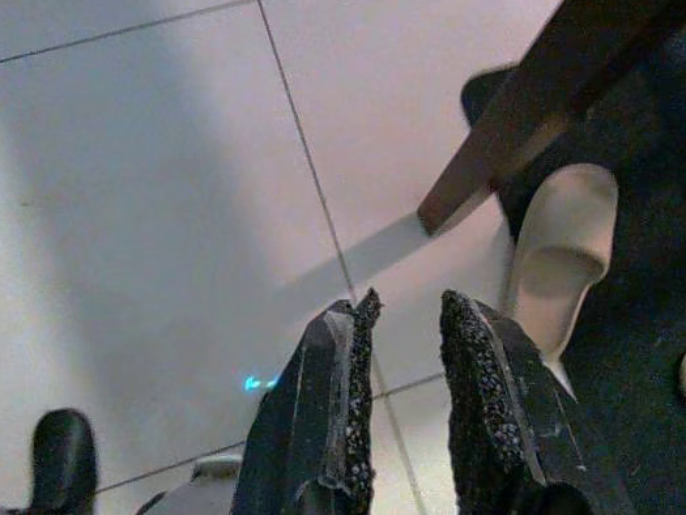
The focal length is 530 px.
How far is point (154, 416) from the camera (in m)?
0.633
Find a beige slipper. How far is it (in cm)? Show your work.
Location: (565, 264)
Endpoints: (516, 249), (604, 275)
Span in the image = √((604 - 516)² + (275 - 249)²) = 92 px
True span ≈ 10.6 cm
Depth = focal length × true span / span in the image = 530 × 10.6 / 92 = 61.1 cm
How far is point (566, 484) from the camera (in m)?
0.066
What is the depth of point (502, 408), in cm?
7.7
